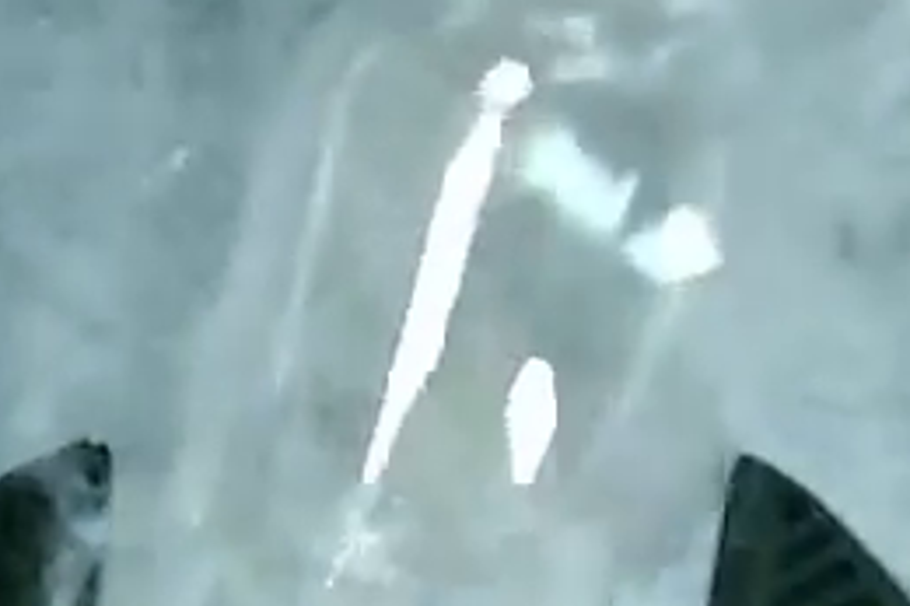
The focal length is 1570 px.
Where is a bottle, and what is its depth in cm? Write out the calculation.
Location: (449, 429)
Edge pixels: (199, 348), (650, 539)
Size in pixels = √((650 − 199)² + (539 − 348)²) = 490 px
Actual size ≈ 5.0 cm
Depth = focal length × actual size ÷ size in pixels = 1570 × 5.0 ÷ 490 = 16.0 cm
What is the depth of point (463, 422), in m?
0.155
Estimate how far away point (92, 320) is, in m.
0.153
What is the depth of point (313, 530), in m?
0.164
